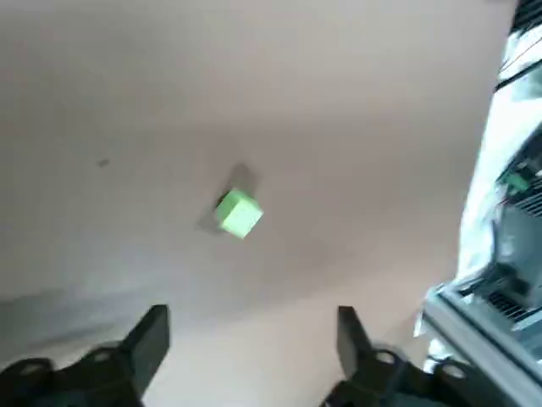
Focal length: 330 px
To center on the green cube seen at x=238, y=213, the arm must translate left.
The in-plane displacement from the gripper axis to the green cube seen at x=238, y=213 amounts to 14 mm to the left and 41 mm up.
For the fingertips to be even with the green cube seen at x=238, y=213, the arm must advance 55 mm.
